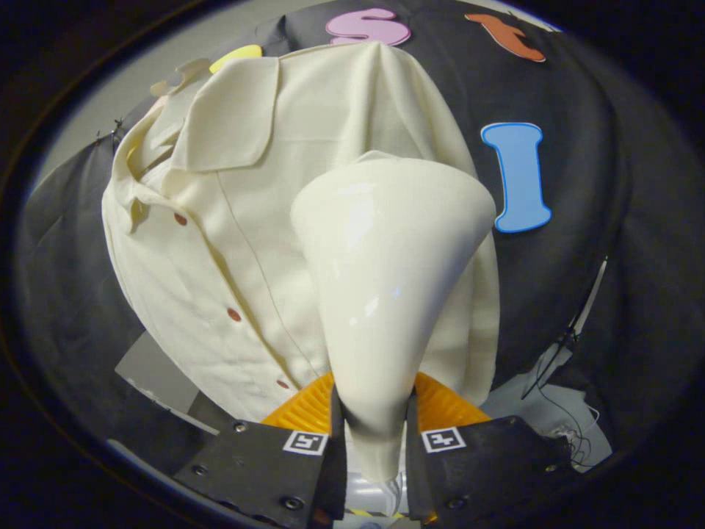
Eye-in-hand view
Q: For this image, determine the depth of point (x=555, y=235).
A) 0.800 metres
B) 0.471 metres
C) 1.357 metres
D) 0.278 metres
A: B)
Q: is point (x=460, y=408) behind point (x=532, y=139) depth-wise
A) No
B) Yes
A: A)
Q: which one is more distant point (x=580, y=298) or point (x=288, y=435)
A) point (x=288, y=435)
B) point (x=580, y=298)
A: B)
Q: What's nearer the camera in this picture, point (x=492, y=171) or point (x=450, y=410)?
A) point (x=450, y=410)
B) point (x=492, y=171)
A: A)
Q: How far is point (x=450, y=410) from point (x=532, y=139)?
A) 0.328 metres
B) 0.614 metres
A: B)
